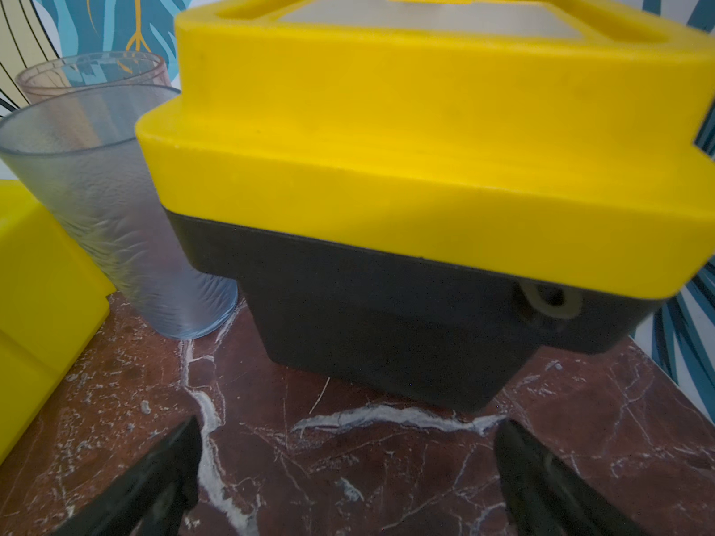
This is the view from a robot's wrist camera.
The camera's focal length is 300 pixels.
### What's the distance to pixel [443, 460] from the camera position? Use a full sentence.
Pixel [443, 460] lies at roughly 175 millimetres from the camera.

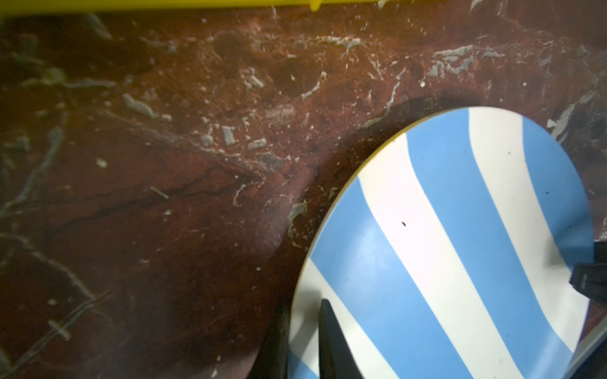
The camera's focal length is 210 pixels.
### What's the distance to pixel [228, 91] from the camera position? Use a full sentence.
Pixel [228, 91] lies at roughly 85 millimetres from the camera.

